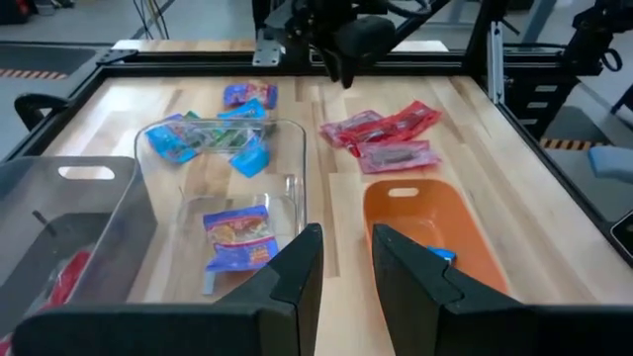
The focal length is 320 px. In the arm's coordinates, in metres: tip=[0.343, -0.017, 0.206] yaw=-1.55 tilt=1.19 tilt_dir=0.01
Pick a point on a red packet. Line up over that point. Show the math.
Red packet: pixel (397, 156)
Going straight down, the gripper lands: below the image
Error right in the image ≈ 0.106 m
Error up in the image ≈ 0.297 m
Image right, in the arm's axes = (cos(yaw), sin(yaw)) = (cos(-1.55), sin(-1.55)) = (0.021, -1.000)
Image up, in the arm's axes = (-sin(yaw), cos(yaw)) = (1.000, 0.021)
Move = error right * image right + error up * image up = 0.106 * (0.021, -1.000) + 0.297 * (1.000, 0.021) = (0.299, -0.100) m
Target = tip + move = (0.343, -0.017) + (0.299, -0.100) = (0.642, -0.117) m
Distance to move = sqrt(0.299^2 + (-0.100)^2) = 0.315 m
Lined up already (within 0.02 m)? 0.315 >= 0.02, so no
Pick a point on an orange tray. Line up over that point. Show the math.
Orange tray: pixel (418, 206)
Going straight down, the gripper lands: below the image
Error right in the image ≈ 0.109 m
Error up in the image ≈ 0.187 m
Image right, in the arm's axes = (cos(yaw), sin(yaw)) = (cos(-1.55), sin(-1.55)) = (0.021, -1.000)
Image up, in the arm's axes = (-sin(yaw), cos(yaw)) = (1.000, 0.021)
Move = error right * image right + error up * image up = 0.109 * (0.021, -1.000) + 0.187 * (1.000, 0.021) = (0.189, -0.105) m
Target = tip + move = (0.343, -0.017) + (0.189, -0.105) = (0.532, -0.122) m
Distance to move = sqrt(0.189^2 + (-0.105)^2) = 0.216 m
Lined up already (within 0.02 m)? 0.216 >= 0.02, so no
